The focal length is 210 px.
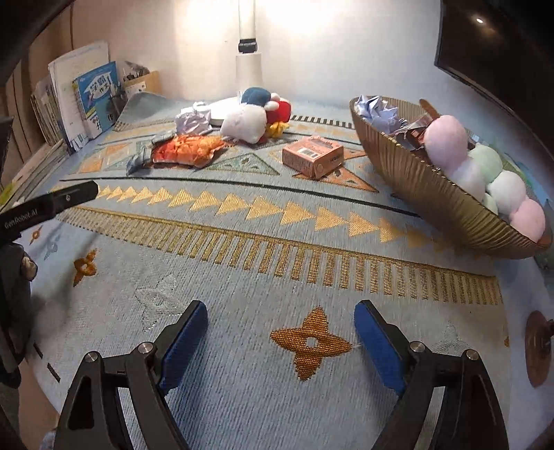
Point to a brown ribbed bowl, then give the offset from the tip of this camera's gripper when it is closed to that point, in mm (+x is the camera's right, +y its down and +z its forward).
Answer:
(416, 173), offset (83, -80, -22)

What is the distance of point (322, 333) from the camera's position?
0.112 metres

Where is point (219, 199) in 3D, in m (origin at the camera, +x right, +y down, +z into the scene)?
(-0.053, -0.039, 0.180)

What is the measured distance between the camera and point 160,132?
300mm

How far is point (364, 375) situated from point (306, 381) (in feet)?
0.108

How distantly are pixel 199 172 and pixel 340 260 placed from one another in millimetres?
168

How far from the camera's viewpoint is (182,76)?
0.360 meters

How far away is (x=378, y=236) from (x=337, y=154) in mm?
103

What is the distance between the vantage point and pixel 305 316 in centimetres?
11.8

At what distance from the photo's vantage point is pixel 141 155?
0.199 meters

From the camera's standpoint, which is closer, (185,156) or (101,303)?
(101,303)

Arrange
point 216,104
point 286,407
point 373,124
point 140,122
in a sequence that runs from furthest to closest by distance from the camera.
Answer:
point 140,122 > point 216,104 > point 373,124 > point 286,407

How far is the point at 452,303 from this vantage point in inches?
4.61

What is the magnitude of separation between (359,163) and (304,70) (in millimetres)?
279

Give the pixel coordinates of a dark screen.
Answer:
(499, 45)

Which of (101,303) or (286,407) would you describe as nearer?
(286,407)

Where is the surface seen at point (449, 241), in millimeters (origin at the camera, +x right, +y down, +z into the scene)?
(160, -3, 154)

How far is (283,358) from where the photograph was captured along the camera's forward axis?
103mm

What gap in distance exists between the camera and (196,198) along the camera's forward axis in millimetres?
182
